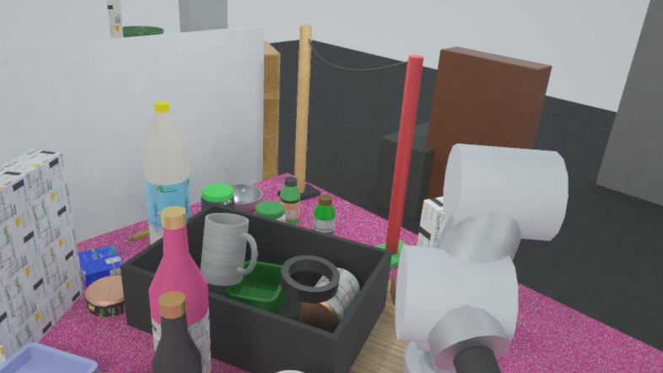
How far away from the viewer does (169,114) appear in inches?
41.02

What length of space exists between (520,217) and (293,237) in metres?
0.515

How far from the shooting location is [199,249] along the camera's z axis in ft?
3.478

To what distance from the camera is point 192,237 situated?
1.025m

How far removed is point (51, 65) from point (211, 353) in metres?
0.689

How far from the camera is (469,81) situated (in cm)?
231.1

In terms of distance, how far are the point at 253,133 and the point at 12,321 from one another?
34.72 inches

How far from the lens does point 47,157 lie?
847mm

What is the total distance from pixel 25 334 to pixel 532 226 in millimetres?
759

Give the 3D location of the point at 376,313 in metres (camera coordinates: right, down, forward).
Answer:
(0.080, 0.224, 0.950)

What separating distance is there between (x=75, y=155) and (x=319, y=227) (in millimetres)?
571

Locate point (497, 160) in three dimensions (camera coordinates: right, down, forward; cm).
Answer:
(18.5, -2.9, 60.3)

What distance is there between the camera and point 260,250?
106.8 cm

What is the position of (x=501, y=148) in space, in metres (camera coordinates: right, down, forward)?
(0.198, -0.044, 0.627)

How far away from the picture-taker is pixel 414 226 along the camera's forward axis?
101.91 inches

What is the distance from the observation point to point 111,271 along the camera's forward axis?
1.020 metres

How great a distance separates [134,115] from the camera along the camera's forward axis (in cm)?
127.2

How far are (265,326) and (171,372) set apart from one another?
6.95 inches
